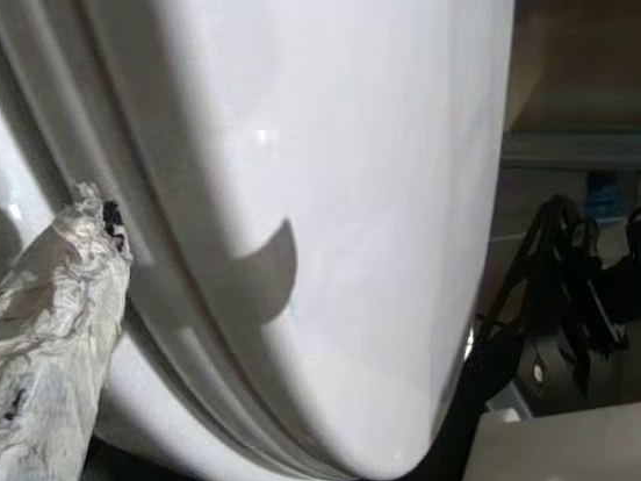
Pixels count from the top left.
Where along the depth axis is the spot at pixel (508,476), counting from the camera?

0.429 metres

Quick one: depth of the spot at pixel (506,350)?

0.537 metres

Between the spot at pixel (626,301) and the spot at pixel (506,350), how far is it?

0.145 metres

